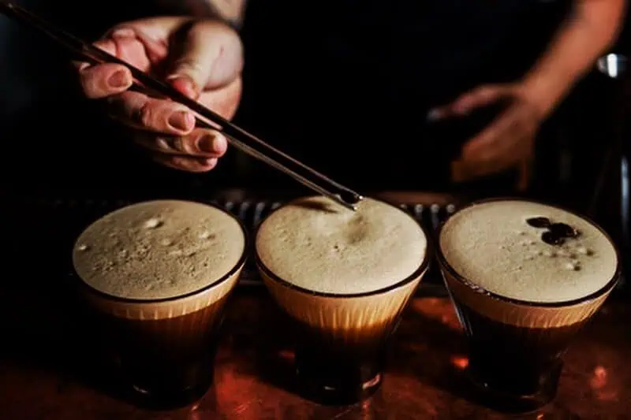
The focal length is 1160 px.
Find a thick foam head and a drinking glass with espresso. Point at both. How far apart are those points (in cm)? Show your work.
Thick foam head: at (528, 250), depth: about 57.4 cm
Drinking glass with espresso: at (523, 292), depth: about 54.5 cm
Difference across the image: about 2.0 cm
Depth difference = 57.4 - 54.5 = 2.9 cm
Straight-line distance = sqrt(difference across the image^2 + depth difference^2) = sqrt(2.0^2 + 2.9^2) = 3.5 cm
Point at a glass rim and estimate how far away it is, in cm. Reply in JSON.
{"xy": [523, 302], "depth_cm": 54.1}
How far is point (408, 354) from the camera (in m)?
0.617
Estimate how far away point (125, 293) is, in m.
0.547
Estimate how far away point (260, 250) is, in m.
0.579
